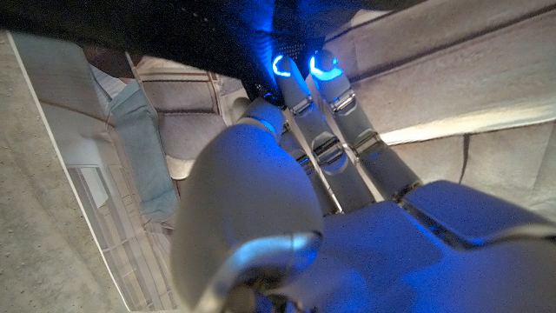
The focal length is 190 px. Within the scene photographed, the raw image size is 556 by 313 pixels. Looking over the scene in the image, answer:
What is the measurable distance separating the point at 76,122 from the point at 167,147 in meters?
0.33

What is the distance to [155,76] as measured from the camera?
367 mm

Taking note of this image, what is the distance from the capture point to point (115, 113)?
542 mm

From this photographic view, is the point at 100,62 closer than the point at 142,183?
Yes

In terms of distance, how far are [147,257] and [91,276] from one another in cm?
16.2

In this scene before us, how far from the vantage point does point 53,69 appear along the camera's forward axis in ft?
1.61

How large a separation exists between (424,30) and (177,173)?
0.47 m

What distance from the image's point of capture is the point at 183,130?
1.284 feet

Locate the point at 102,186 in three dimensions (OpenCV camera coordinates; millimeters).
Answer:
(-527, 56, 573)

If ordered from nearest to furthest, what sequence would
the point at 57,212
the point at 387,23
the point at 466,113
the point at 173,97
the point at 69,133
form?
1. the point at 387,23
2. the point at 466,113
3. the point at 173,97
4. the point at 69,133
5. the point at 57,212

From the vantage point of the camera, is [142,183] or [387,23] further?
[142,183]

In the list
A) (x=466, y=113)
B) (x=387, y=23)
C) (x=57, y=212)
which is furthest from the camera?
(x=57, y=212)

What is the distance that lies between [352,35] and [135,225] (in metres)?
0.78

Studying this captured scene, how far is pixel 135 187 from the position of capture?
60.6cm

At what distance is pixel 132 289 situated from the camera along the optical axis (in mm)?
650

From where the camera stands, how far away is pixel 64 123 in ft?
1.66

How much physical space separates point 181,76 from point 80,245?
648 millimetres

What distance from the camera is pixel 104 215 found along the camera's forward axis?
57.7 cm

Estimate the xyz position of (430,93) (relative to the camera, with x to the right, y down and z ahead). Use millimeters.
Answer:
(178, -78, 226)

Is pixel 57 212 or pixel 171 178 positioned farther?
pixel 57 212

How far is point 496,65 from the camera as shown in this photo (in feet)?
0.68

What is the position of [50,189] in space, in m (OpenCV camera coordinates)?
(-0.673, 0.063, 0.568)

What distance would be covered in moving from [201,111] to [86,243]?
63.0 cm
